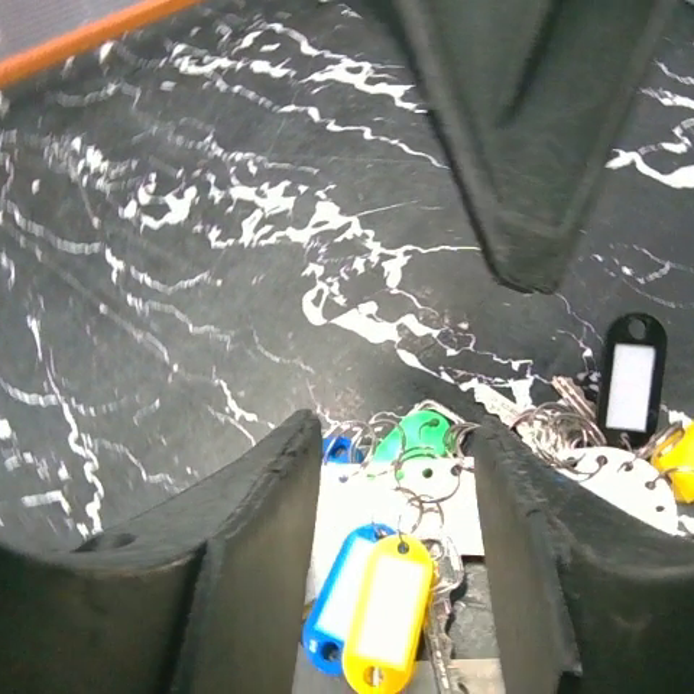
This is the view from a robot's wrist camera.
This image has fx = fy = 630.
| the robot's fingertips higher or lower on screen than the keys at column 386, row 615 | Higher. |
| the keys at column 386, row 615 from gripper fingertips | 7.8 centimetres. |
